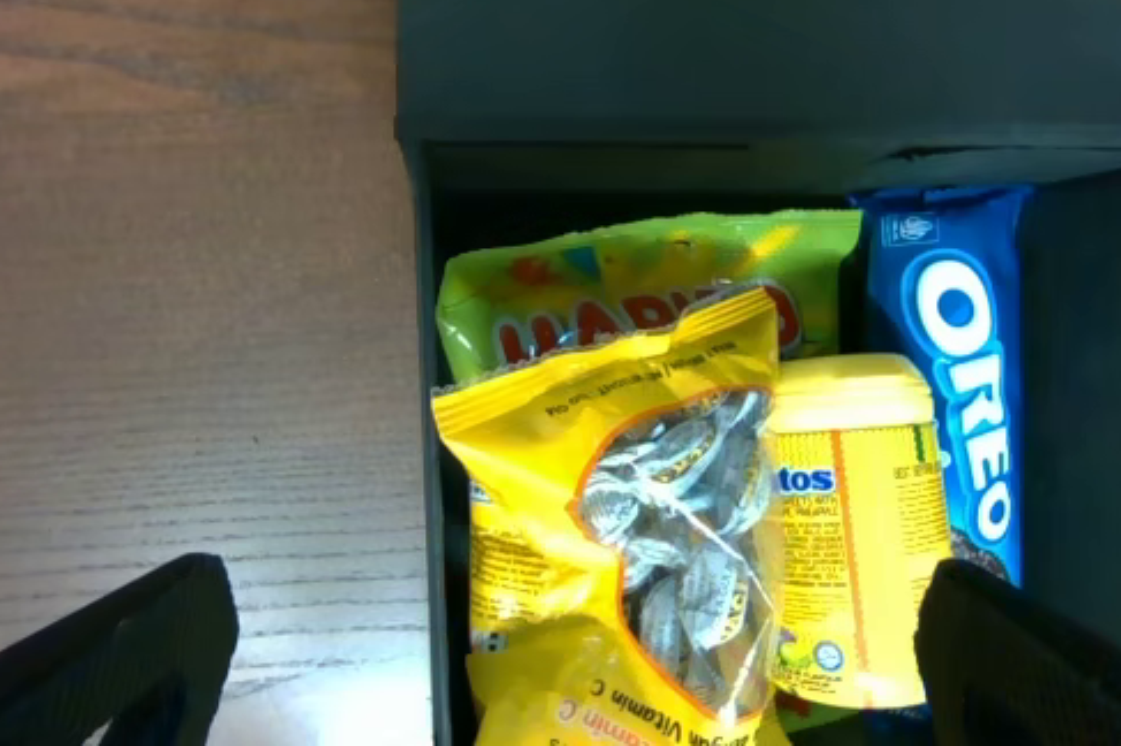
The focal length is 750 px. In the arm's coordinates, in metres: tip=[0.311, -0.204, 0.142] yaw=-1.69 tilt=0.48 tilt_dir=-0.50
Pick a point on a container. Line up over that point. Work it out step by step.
Container: pixel (749, 21)
Where the gripper would land: (516, 504)
Error right in the image ≈ 0.057 m
Error up in the image ≈ 0.106 m
Image right, in the arm's axes = (cos(yaw), sin(yaw)) = (cos(-1.69), sin(-1.69)) = (-0.119, -0.993)
Image up, in the arm's axes = (-sin(yaw), cos(yaw)) = (0.993, -0.119)
Move = error right × image right + error up × image up = 0.057 × (-0.119, -0.993) + 0.106 × (0.993, -0.119) = (0.098, -0.069) m
Target = tip + move = (0.311, -0.204) + (0.098, -0.069) = (0.409, -0.273) m
Distance to move = √(0.098² + (-0.069)²) = 0.120 m
Lined up before moving (within 0.02 m)? 0.120 ≥ 0.02, so no
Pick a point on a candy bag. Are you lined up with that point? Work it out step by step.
Candy bag: pixel (620, 493)
Where the gripper would land: (516, 504)
Error right in the image ≈ 0.021 m
Error up in the image ≈ 0.001 m
Image right, in the arm's axes = (cos(yaw), sin(yaw)) = (cos(-1.69), sin(-1.69)) = (-0.119, -0.993)
Image up, in the arm's axes = (-sin(yaw), cos(yaw)) = (0.993, -0.119)
Move = error right × image right + error up × image up = 0.021 × (-0.119, -0.993) + 0.001 × (0.993, -0.119) = (-0.002, -0.021) m
Target = tip + move = (0.311, -0.204) + (-0.002, -0.021) = (0.309, -0.225) m
Distance to move = √((-0.002)² + (-0.021)²) = 0.021 m
Lined up (within 0.02 m)? 0.021 ≥ 0.02, so no
